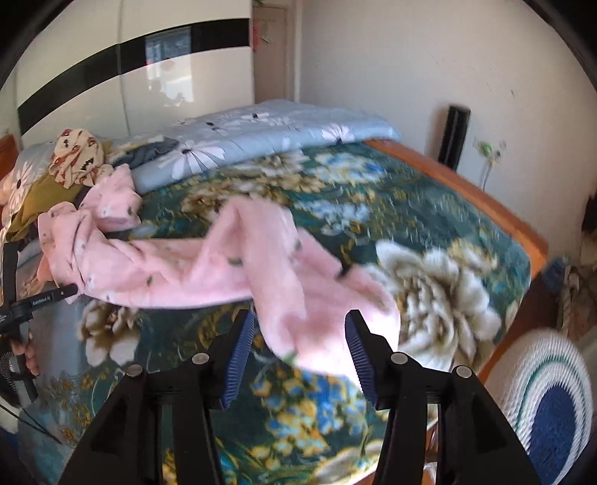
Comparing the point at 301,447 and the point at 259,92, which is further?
the point at 259,92

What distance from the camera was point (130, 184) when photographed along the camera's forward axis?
0.38m

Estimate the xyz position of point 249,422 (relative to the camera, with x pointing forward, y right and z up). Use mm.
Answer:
(169, -45, -153)

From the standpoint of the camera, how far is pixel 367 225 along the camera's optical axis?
1.207ft

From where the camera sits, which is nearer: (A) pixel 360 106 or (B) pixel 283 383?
(B) pixel 283 383

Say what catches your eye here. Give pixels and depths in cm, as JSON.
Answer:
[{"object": "dark green floral bedspread", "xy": [428, 208], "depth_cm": 40.8}]

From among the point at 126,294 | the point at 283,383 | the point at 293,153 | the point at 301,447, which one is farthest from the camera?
the point at 293,153

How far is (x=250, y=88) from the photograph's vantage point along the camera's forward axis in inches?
56.04

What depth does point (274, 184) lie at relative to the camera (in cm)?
48.0

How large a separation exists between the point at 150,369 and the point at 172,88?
1.78m

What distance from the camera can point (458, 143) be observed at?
1.07 meters

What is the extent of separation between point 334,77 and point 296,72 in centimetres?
79.0

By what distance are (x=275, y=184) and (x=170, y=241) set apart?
10.42 inches

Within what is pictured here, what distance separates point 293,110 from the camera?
93.4cm

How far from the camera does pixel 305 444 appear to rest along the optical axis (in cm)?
15.5

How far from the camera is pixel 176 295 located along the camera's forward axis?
0.24 meters

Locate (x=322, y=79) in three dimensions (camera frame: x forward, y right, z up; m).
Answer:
(1.945, 0.273, 1.956)

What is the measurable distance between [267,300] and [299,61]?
312.9cm
